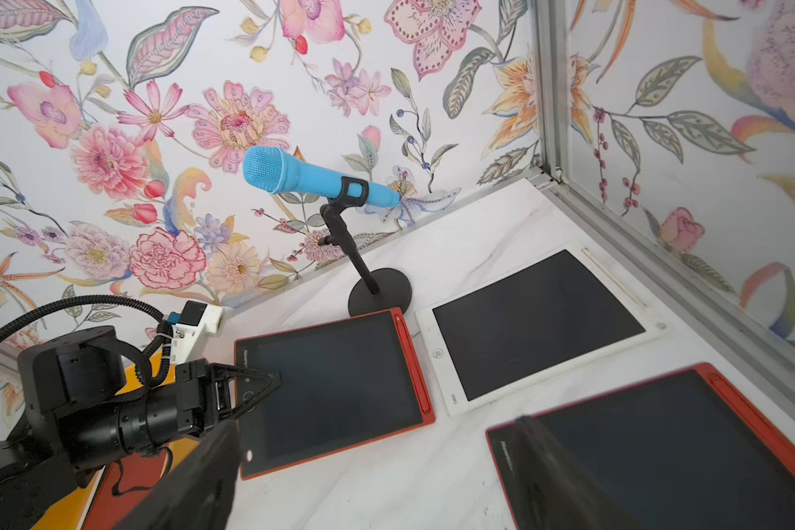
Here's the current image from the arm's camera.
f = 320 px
- Sliding the white-framed tablet at 569,314 straight sideways in the image until it meets the red tablet at 349,396, which direction would it travel: right or left?
- left
- Which way should I push the white-framed tablet at 569,314 to get it farther from the red tablet at 349,396: right or left, from the camera's view?
- right
- After turning the picture upside down, would the white-framed tablet at 569,314 end up nearer the bottom edge than the red tablet at 349,396?
- yes
